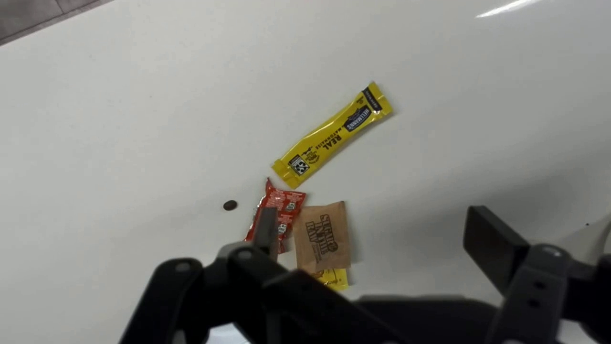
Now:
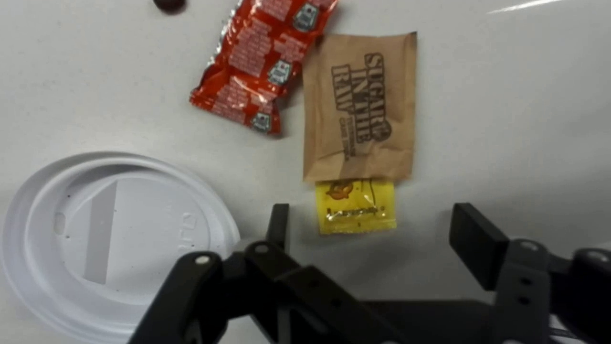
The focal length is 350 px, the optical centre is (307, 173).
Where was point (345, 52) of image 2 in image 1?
[311, 215]
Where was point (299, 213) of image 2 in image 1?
hidden
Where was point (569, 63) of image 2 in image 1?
[427, 198]
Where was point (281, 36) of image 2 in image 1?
[281, 215]
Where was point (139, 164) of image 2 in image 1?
hidden
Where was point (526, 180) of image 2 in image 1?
[418, 254]
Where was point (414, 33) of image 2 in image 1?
[342, 201]
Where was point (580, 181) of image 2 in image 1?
[449, 250]
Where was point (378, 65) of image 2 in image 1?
[327, 219]
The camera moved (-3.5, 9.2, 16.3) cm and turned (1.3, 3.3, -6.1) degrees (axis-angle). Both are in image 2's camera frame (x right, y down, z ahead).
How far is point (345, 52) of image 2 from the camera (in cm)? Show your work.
Match in image 1: (311, 215)
Lens distortion: small
Without the rotation = (311, 215) rotated by (-1.3, -3.3, 6.1) degrees = (286, 222)
Disparity in y = 222 − 52 = 170 px
Pixels from centre = 222 − 173 = 49 px
Depth = (focal length × move down − pixels from centre × move ahead) / disparity = (350 × 9.2 − 49 × 16.3) / 170 = (3220 − 798.7) / 170 = 2421.3 / 170 = 14.2 cm
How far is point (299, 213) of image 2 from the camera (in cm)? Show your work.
Match in image 1: hidden, so can't triangulate
Depth ≈ 17.0 cm
